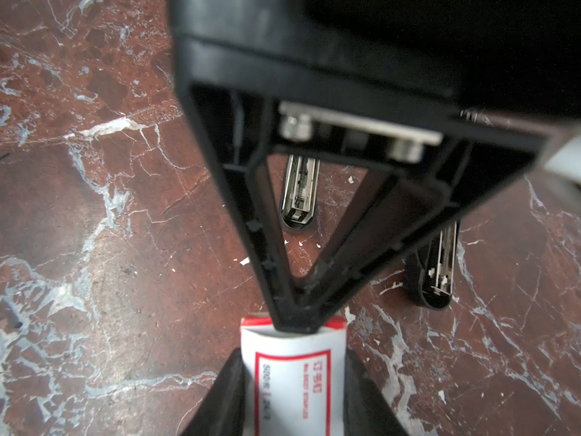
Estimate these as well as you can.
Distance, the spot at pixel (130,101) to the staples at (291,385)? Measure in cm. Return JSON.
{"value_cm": 22.5}
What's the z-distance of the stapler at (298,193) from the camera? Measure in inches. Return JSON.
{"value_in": 7.0}
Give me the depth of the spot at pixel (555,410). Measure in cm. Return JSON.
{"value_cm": 19.9}
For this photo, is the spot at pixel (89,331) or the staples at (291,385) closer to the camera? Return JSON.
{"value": "staples at (291,385)"}
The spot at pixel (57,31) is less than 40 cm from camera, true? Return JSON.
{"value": true}
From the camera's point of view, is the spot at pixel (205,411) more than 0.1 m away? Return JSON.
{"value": false}
